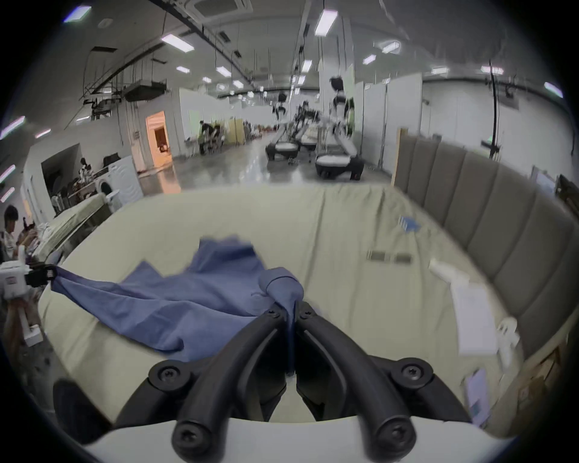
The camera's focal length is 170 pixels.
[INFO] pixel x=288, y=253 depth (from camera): 0.463 metres
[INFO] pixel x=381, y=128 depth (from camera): 2.544 metres
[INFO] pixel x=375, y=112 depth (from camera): 2.597 metres
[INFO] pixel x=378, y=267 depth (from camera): 0.402 metres
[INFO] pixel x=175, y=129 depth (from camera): 5.129 metres
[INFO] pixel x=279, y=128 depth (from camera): 3.317 metres
